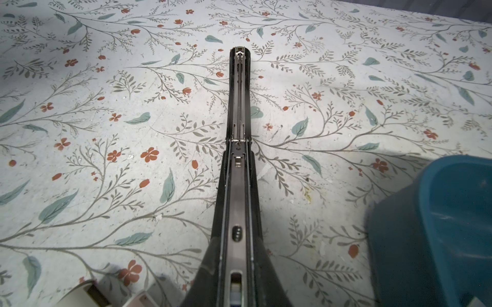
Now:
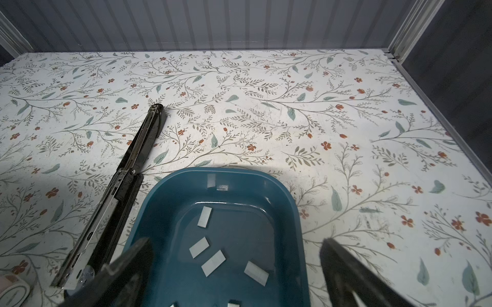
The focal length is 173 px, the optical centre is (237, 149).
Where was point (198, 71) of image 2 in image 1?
[307, 19]
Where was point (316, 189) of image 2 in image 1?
out of view
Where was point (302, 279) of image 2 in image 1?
out of view
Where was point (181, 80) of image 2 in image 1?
[288, 27]
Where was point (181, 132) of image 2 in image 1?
[316, 96]
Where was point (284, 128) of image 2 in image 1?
[465, 115]
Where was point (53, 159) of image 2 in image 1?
[137, 104]
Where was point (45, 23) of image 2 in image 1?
out of view
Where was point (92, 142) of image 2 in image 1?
[189, 89]
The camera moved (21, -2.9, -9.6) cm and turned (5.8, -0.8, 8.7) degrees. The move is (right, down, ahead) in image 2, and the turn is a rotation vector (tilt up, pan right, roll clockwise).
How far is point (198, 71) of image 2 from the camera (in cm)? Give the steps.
Match in image 1: (307, 19)
Lens distortion: small, but non-square pixels can throw off triangulation
Depth by eye ≈ 45.3 cm
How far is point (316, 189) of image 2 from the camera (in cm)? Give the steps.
Match in image 1: out of view, so can't triangulate
Depth by eye ≈ 25.4 cm
